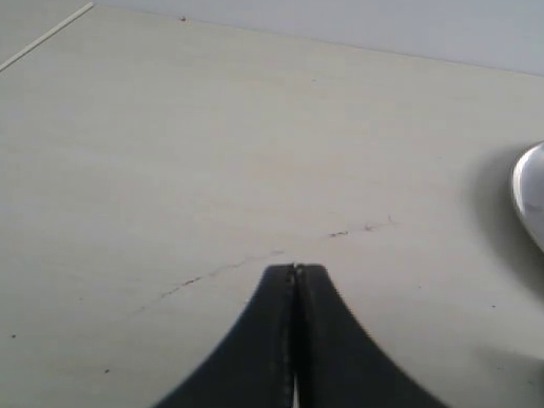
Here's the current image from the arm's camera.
- Which one is closer up, the spot at pixel (x=400, y=213) or the spot at pixel (x=170, y=311)?
- It looks like the spot at pixel (x=170, y=311) is nearer.
- how far away is the spot at pixel (x=356, y=81) from the camera in this shot
- Looks like 22.8 inches.
- Out of the spot at pixel (x=338, y=286) and the spot at pixel (x=343, y=139), which is closer in?
- The spot at pixel (x=338, y=286) is nearer the lens.
- Not the pixel distance, the real one: how far is the spot at pixel (x=343, y=139) from the spot at pixel (x=338, y=286)?
- Close to 7.1 inches.
- How far from the camera would you say the spot at pixel (x=198, y=45) is?
- The spot at pixel (x=198, y=45) sits about 24.4 inches away.
- What distance is the spot at pixel (x=5, y=385) from the camera at?
- Approximately 11.2 inches.
- Let me check the distance from the spot at pixel (x=400, y=213) to the spot at pixel (x=356, y=81).
- approx 8.9 inches
